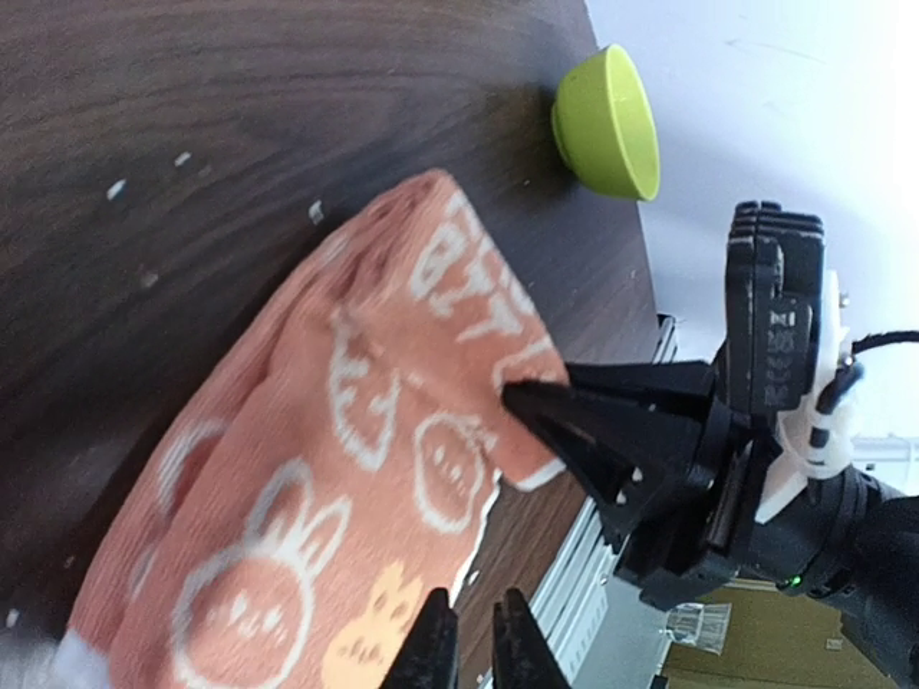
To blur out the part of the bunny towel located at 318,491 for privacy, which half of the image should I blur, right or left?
Left.

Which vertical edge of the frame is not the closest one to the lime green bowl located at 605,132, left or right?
Left.

